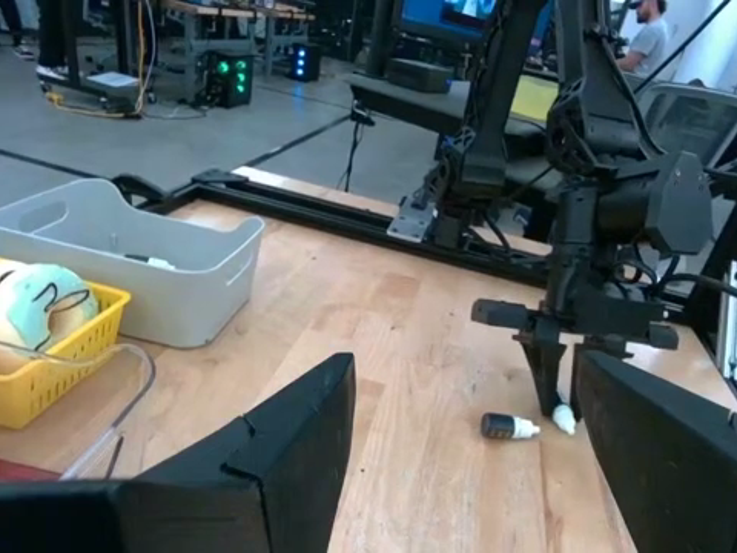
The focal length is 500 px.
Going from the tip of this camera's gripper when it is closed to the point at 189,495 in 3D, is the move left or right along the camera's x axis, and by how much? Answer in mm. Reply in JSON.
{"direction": "left", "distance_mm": 38}

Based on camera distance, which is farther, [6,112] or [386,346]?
[6,112]

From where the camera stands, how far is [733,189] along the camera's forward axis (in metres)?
0.61

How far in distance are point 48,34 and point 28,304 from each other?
14.880 ft

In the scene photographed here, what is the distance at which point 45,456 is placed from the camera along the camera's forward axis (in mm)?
338

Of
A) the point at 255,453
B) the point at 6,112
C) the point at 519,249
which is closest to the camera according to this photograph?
the point at 255,453

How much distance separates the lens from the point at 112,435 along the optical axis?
1.175ft

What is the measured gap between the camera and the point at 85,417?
1.218ft

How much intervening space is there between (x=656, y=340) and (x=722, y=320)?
26.5cm

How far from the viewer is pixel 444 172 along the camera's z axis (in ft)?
2.16

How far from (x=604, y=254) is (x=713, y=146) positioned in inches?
61.03

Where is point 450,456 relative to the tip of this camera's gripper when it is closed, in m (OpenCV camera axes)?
(0.043, 0.121, 0.275)

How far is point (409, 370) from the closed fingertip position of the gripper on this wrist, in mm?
367

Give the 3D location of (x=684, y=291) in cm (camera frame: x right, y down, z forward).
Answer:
(46.7, 2.1, 68.8)

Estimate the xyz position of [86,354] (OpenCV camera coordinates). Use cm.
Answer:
(-20.7, 5.7, 38.7)

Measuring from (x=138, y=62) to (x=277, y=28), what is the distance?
187.3 cm

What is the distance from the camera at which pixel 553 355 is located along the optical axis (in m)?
0.42

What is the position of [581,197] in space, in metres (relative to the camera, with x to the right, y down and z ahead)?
(0.179, -0.066, 0.401)

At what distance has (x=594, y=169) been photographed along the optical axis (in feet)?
1.28

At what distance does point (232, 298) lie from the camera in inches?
18.71

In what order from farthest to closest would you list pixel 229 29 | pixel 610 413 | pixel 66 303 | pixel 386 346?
pixel 229 29 > pixel 386 346 > pixel 66 303 > pixel 610 413

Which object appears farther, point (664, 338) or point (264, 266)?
point (264, 266)

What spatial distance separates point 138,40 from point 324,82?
2.27 meters

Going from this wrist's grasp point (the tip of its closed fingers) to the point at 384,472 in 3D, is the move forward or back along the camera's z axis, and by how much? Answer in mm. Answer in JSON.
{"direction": "forward", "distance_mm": 254}

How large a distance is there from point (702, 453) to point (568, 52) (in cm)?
45.6

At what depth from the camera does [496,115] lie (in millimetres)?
603

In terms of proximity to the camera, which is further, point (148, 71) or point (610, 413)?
point (148, 71)
